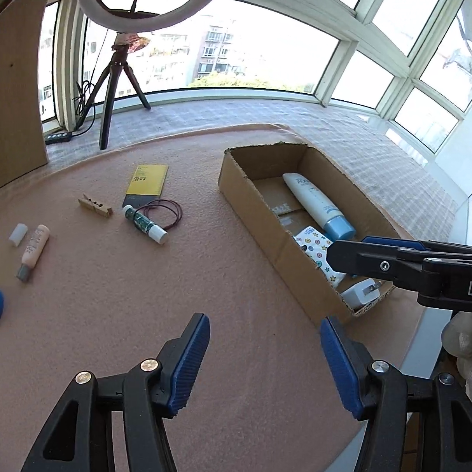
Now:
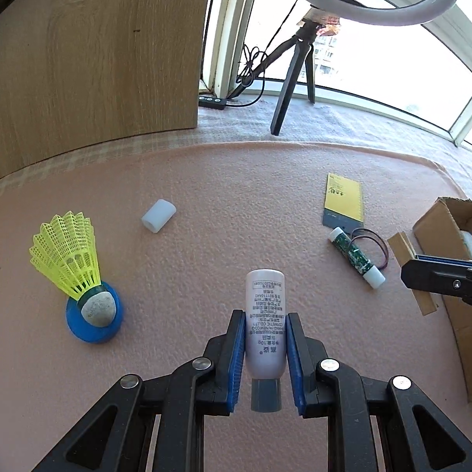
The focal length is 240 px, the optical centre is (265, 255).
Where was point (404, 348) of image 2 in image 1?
[199, 288]
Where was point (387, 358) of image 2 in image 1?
[178, 298]
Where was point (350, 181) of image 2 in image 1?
[157, 166]
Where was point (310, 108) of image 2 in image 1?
[143, 115]
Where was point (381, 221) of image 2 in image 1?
[181, 189]
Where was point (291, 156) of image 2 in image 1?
[109, 162]
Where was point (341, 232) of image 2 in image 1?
[129, 207]
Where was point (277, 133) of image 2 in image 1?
[104, 147]
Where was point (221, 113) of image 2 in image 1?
[67, 144]
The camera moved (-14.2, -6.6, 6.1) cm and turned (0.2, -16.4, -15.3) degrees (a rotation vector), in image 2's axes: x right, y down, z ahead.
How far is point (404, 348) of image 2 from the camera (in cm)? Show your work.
Match in image 1: (199, 288)
Lens distortion: too large to triangulate
Estimated depth ≈ 19.3 cm
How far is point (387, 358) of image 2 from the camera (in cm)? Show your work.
Match in image 1: (178, 298)
Lens distortion: too large to triangulate
Estimated depth ≈ 18.5 cm
